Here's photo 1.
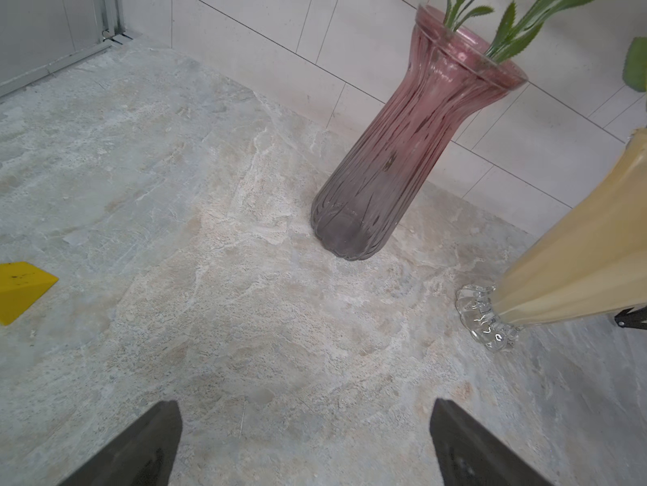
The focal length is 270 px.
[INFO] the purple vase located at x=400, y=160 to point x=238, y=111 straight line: 29.0 centimeters.
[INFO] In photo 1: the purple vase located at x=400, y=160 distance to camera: 26.5 centimeters.
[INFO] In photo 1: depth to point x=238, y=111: 42.9 centimeters.
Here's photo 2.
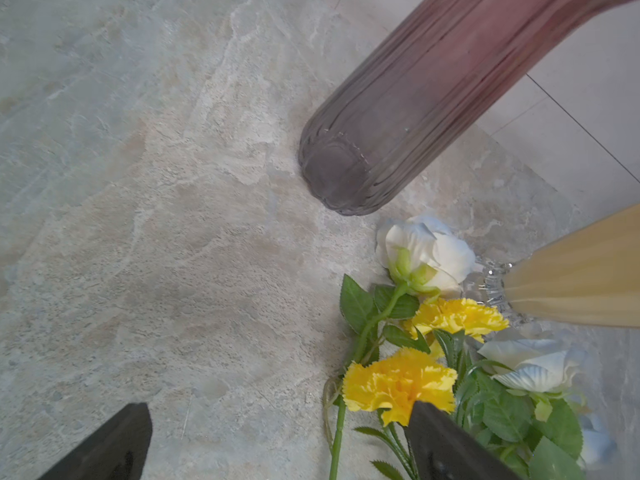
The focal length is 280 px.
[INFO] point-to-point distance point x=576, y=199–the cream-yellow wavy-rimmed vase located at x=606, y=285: 43.6 centimeters.
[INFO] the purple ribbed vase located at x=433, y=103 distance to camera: 19.5 centimeters.
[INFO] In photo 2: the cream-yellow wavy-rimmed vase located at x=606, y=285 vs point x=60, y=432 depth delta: 11.9 centimeters.
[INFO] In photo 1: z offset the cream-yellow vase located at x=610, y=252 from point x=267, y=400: 3.6 centimeters.
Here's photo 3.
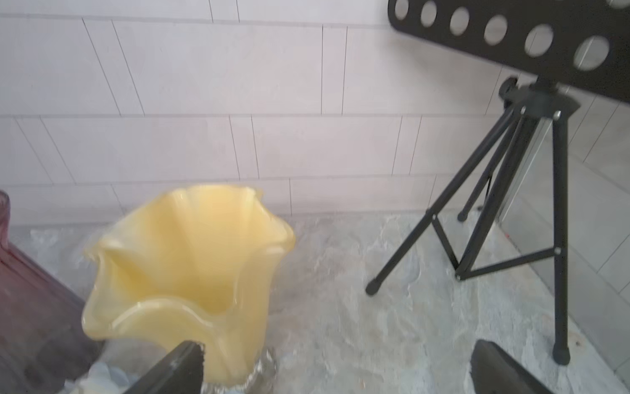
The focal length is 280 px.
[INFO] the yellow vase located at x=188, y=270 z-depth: 28.7 centimeters.
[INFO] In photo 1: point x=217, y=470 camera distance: 17.2 centimeters.
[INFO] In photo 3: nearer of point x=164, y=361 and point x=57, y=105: Point x=164, y=361.
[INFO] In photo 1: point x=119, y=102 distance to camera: 33.6 centimeters.
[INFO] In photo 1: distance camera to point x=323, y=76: 50.2 centimeters.
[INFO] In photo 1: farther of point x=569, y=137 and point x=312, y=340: Point x=569, y=137.
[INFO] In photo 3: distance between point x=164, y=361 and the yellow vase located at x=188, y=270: 21.4 centimeters.
